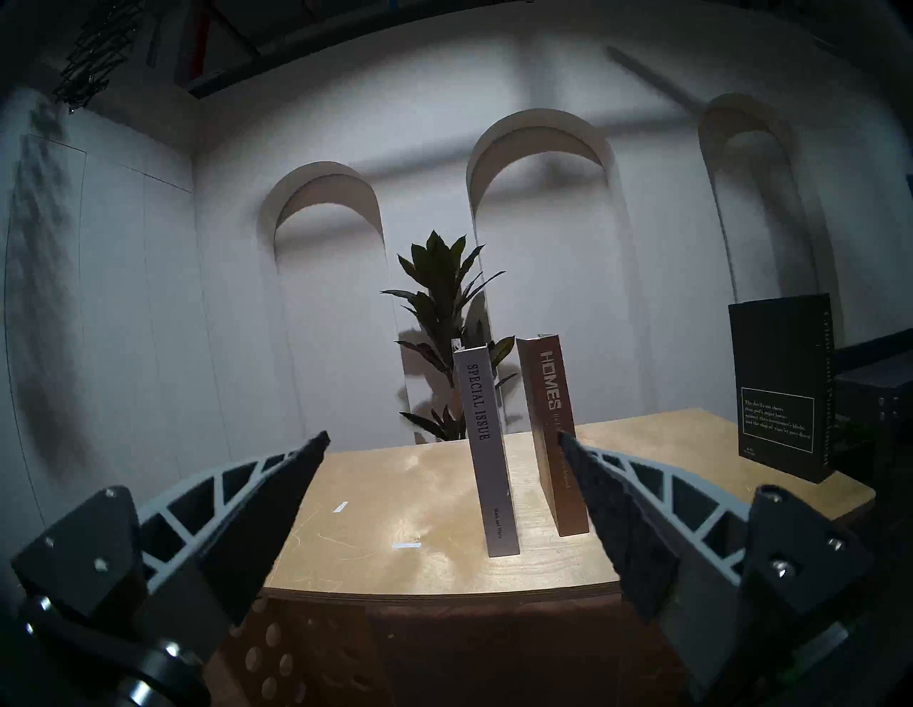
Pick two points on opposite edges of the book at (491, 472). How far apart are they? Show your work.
Actual size ≈ 27.2 cm
Endpoints: (469, 348), (507, 555)
Size in the image = √((507 - 469)² + (555 - 348)²) = 210 px
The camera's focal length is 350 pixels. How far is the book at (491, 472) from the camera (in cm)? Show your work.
Depth = focal length · actual size / size in the image = 350 · 27.2 / 210 = 45.3 cm
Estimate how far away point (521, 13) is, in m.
1.692
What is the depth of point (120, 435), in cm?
136.5
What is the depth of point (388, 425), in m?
2.080
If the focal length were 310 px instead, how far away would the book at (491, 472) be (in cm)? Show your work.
Depth = focal length · actual size / size in the image = 310 · 27.2 / 210 = 40.2 cm
